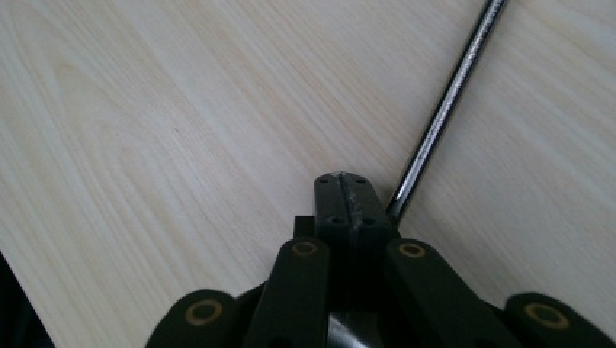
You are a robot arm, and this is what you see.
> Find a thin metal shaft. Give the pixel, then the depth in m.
[443, 109], 0.108 metres
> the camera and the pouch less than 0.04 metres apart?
No pouch in view
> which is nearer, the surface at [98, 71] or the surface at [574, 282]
The surface at [574, 282]
